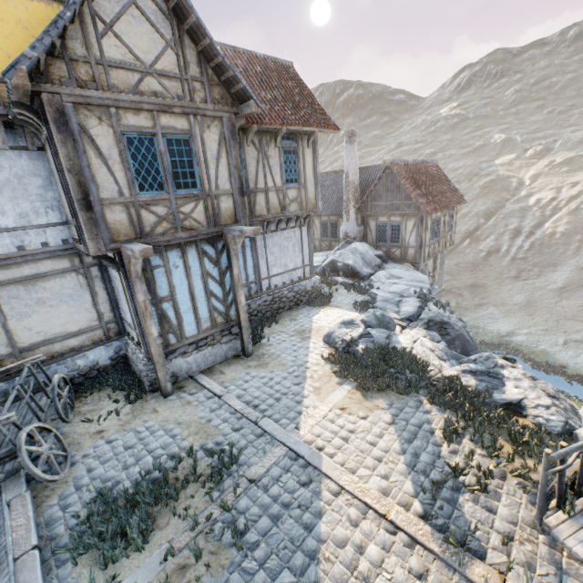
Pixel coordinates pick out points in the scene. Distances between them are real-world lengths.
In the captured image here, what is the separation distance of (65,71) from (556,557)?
1112 centimetres

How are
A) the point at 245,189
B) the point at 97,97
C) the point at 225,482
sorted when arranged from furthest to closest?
the point at 245,189, the point at 97,97, the point at 225,482

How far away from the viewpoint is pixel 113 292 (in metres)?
8.83

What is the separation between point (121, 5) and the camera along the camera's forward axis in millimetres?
5906

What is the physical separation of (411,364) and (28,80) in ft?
32.2

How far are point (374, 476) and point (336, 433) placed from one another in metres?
1.16

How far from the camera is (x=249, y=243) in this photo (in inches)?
434

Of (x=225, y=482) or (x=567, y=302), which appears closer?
(x=225, y=482)

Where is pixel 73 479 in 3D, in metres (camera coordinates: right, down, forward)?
(-4.23, 3.65, 5.65)

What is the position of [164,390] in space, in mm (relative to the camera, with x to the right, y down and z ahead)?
(-3344, 2601, 7672)

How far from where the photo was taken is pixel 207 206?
308 inches

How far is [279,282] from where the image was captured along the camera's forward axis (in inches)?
488

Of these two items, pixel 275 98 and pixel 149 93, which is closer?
pixel 149 93

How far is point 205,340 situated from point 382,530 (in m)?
6.28

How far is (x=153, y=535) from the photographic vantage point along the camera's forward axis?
458 cm

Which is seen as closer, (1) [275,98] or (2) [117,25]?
(2) [117,25]

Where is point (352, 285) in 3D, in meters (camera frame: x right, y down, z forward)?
(3.13, -0.30, 14.83)

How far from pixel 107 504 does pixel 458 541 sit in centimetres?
569

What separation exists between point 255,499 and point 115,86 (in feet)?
27.7

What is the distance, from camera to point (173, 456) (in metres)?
5.68

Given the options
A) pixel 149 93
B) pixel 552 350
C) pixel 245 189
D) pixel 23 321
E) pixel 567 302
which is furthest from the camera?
pixel 567 302

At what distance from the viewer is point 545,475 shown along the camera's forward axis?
336 cm

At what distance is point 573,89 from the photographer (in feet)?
229
